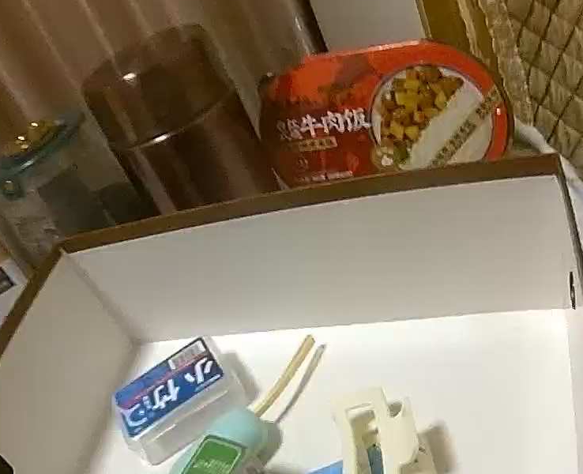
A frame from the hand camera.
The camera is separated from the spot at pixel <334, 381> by 0.375 meters.
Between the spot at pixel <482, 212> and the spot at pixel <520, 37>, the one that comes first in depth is the spot at pixel <482, 212>.
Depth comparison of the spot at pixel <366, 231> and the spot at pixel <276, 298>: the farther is the spot at pixel <276, 298>.
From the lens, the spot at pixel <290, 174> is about 0.525 meters away.
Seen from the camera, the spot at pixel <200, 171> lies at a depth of 0.466 meters.
